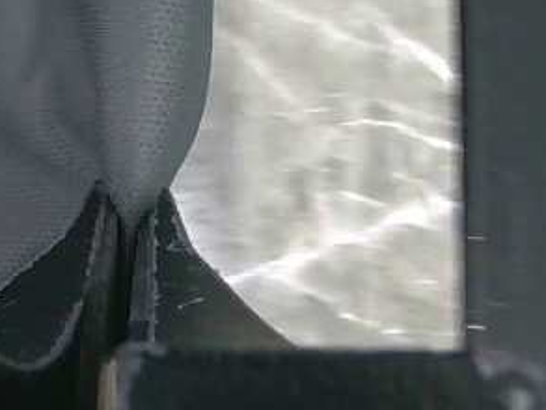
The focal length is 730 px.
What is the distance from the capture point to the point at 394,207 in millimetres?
235

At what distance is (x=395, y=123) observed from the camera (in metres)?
0.23

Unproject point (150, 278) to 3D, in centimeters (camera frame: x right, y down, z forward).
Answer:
(-1.6, 1.0, 9.7)

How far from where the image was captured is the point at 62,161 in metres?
0.16

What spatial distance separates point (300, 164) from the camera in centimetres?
22.1

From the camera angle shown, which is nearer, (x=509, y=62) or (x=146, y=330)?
(x=146, y=330)

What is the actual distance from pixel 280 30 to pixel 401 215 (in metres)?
0.07

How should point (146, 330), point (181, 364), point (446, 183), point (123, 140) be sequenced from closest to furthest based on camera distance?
1. point (181, 364)
2. point (146, 330)
3. point (123, 140)
4. point (446, 183)

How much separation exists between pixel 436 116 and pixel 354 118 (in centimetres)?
2.9

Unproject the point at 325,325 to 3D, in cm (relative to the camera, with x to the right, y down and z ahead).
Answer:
(1.5, 3.6, 23.0)

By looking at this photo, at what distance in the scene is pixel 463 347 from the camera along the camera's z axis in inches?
9.81

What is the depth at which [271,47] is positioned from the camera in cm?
21.3

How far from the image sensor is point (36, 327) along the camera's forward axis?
0.08 meters

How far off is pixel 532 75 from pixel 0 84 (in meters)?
0.17

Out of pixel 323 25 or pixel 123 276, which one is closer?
pixel 123 276

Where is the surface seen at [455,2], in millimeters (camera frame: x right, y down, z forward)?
(58, -65, 236)

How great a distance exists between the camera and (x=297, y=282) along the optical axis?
0.23m

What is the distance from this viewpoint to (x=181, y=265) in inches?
4.02

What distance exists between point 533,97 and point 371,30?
0.06m

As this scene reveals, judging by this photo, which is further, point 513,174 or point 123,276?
point 513,174

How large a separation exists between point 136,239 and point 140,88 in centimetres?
2.7

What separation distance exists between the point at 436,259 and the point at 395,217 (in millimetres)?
20

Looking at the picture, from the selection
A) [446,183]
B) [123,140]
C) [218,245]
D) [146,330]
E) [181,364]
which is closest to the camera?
[181,364]
